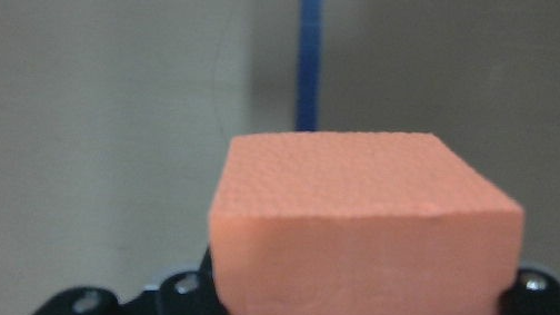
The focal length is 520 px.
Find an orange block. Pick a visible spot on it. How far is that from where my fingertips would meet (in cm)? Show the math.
Where the fingertips would meet: at (340, 231), depth ≈ 15.9 cm
Orange block: at (365, 250), depth ≈ 9.4 cm
Forward = object depth - fingertip depth = 9.4 - 15.9 = -6.5 cm
Right of the fingertips ≈ 0.0 cm
Down from the fingertips ≈ -1.2 cm
Straight-line distance = sqrt(forward^2 + right^2 + down^2) = sqrt((-6.5)^2 + 0.0^2 + (-1.2)^2) = 6.6 cm
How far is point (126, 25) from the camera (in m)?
0.235
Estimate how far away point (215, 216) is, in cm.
9.3
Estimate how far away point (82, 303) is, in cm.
10.1
